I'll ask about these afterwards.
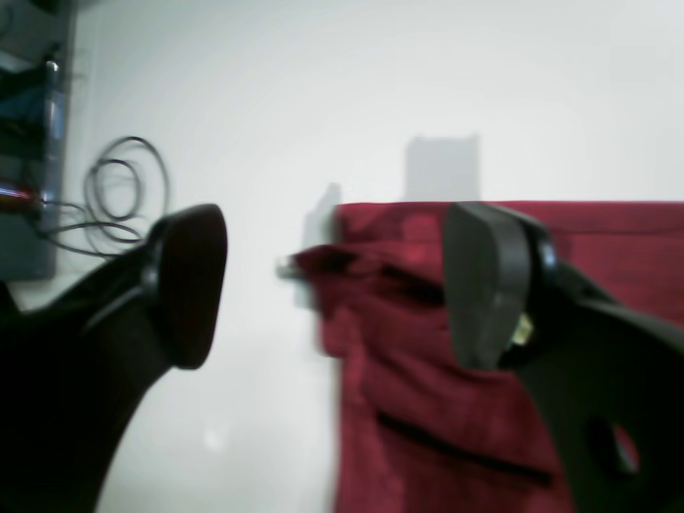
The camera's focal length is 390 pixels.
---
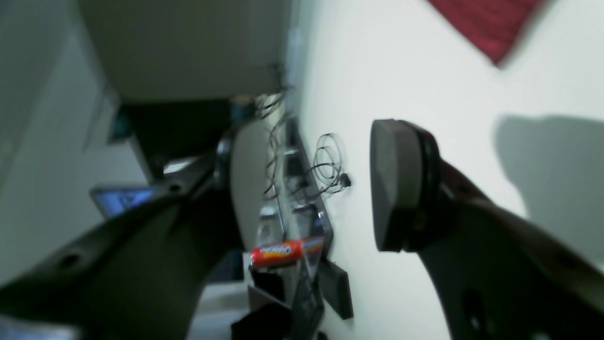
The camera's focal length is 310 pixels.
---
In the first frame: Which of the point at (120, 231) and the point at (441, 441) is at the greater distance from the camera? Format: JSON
{"result": "point at (120, 231)"}

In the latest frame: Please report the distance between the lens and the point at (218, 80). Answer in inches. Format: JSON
{"result_in": 34.8}

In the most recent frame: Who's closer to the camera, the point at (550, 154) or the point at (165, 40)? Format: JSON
{"result": "point at (550, 154)"}

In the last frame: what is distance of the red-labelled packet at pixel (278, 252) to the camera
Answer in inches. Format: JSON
{"result_in": 34.5}

